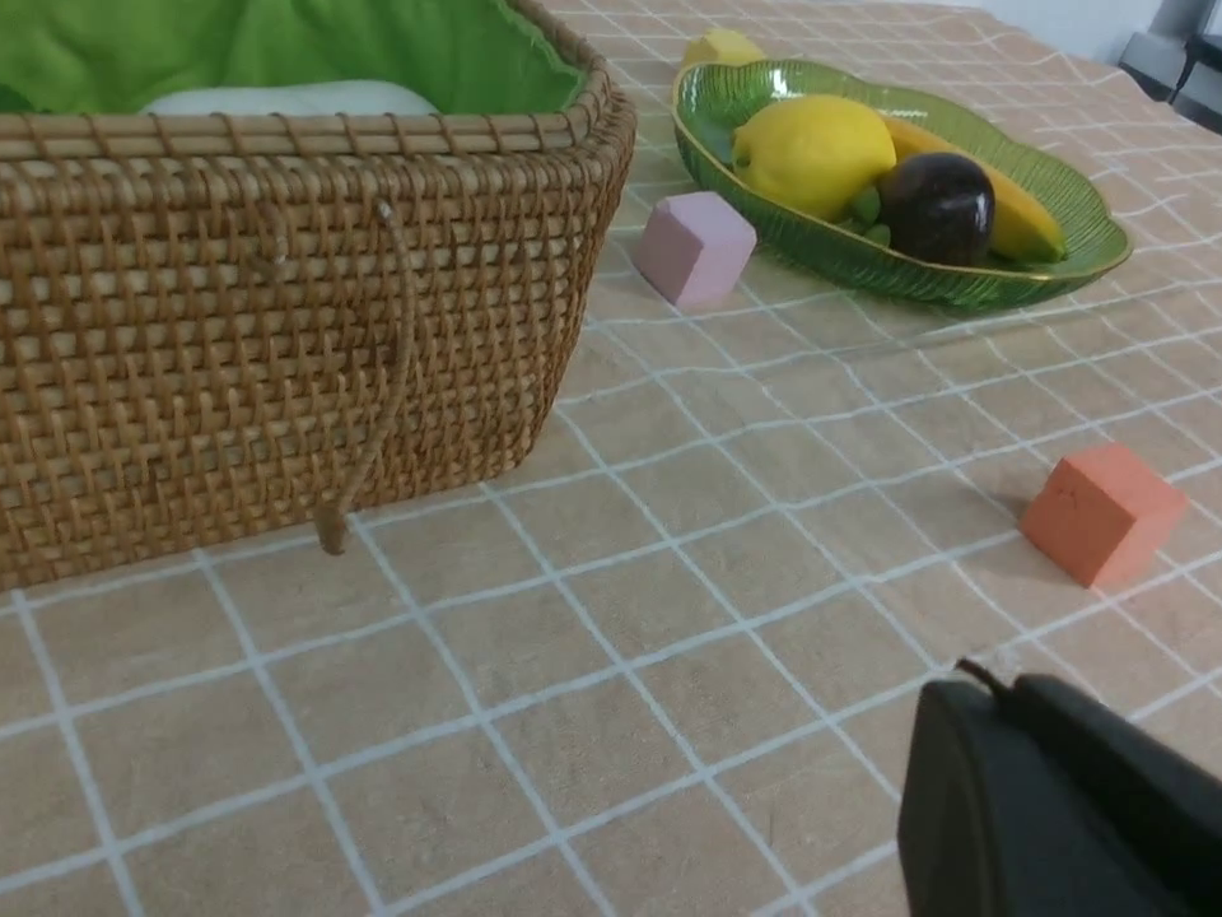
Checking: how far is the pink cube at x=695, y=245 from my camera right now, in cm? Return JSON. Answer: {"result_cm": 49.1}
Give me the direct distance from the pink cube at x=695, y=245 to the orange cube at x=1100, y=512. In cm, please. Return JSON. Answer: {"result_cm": 19.2}
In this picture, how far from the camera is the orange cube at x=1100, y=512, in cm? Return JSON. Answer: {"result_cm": 40.5}
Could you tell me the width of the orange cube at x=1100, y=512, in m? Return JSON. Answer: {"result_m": 0.047}
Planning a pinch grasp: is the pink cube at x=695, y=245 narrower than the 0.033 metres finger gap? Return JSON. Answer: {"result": false}
